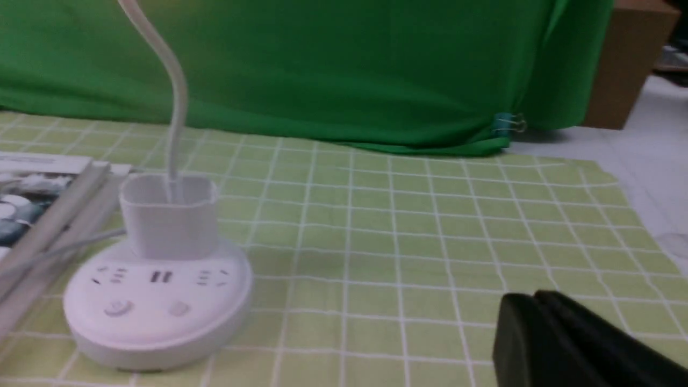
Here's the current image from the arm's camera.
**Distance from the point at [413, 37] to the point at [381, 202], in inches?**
about 7.6 inches

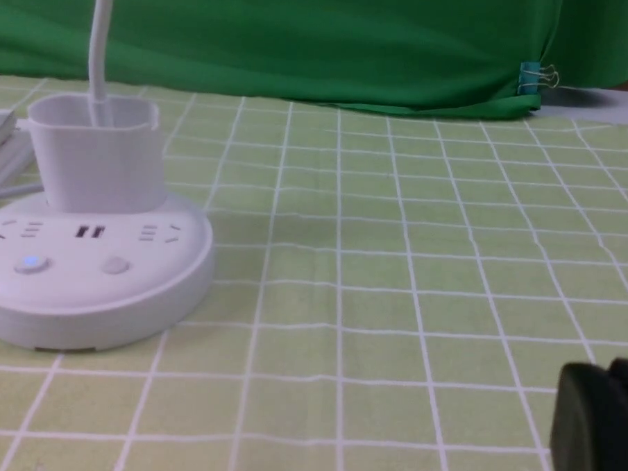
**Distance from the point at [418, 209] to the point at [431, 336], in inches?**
about 5.3 inches

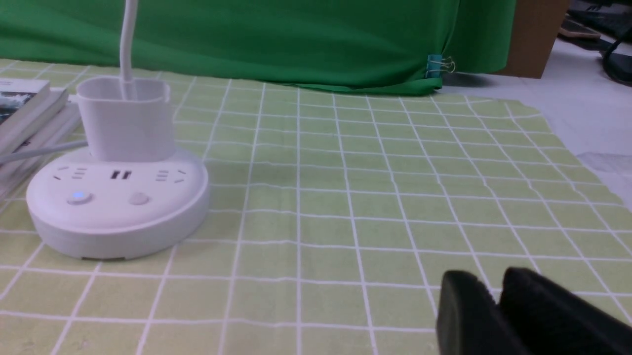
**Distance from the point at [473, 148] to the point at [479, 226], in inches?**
about 5.7 inches

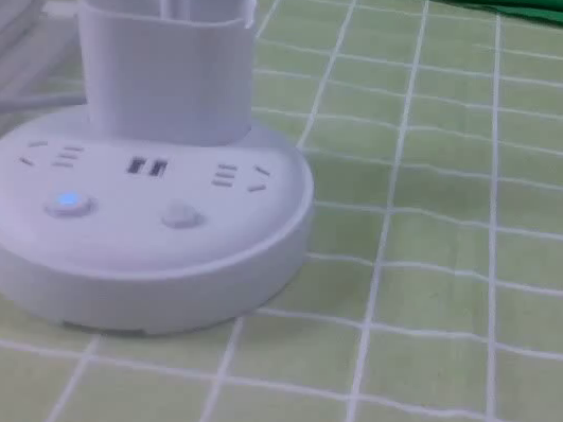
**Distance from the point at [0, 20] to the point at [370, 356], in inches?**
about 10.1 inches

